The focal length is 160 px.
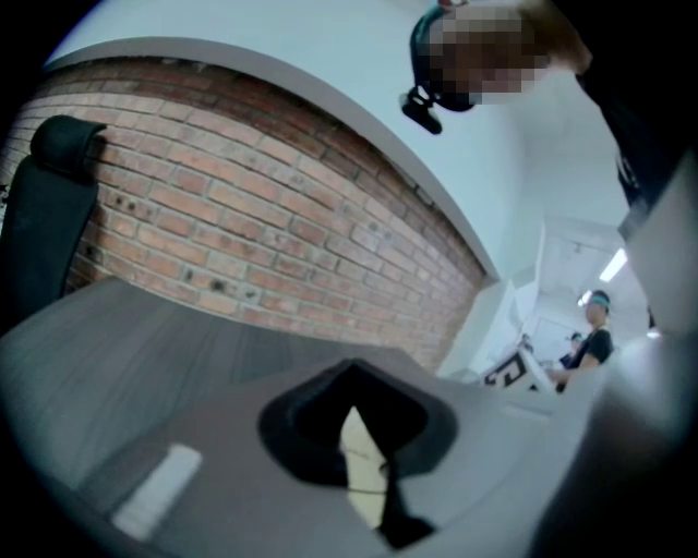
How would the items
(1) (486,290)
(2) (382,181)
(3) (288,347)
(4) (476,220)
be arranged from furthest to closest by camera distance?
(1) (486,290)
(4) (476,220)
(2) (382,181)
(3) (288,347)

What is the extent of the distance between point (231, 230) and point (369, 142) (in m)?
0.49

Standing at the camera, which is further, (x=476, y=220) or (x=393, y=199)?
(x=476, y=220)

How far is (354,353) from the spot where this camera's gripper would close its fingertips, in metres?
0.49

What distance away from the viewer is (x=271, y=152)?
0.34 metres

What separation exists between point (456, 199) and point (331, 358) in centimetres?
69.0

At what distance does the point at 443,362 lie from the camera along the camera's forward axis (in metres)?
1.12

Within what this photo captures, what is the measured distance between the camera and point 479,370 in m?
0.88

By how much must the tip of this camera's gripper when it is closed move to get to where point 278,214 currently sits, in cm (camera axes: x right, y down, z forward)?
(-19.7, -23.0, 29.0)

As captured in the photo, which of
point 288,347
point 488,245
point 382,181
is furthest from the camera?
point 488,245

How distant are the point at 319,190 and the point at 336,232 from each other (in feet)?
0.44

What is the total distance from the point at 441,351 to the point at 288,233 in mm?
1206

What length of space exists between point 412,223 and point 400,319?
42.1 cm

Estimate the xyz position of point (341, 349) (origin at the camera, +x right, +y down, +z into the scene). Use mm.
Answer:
(-28, 240, 545)

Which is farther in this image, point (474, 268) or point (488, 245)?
point (474, 268)

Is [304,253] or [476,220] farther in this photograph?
[476,220]

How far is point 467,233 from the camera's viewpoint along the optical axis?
66.0 centimetres

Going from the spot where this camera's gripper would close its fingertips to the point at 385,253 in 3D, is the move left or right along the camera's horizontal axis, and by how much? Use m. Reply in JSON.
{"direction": "right", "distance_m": 0.122}

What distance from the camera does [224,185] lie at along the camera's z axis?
0.32 metres

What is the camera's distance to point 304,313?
50.9 cm

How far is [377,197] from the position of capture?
51.1 centimetres

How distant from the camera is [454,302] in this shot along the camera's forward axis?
3.011ft

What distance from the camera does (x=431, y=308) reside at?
0.81m

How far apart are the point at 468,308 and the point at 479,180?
0.88 m

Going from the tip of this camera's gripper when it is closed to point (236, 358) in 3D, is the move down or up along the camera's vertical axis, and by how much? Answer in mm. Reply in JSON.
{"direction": "down", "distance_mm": 115}

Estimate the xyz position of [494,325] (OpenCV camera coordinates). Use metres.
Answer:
(1.071, 0.335, 0.963)

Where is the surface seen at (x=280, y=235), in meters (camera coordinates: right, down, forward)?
(-0.187, -0.121, 0.419)
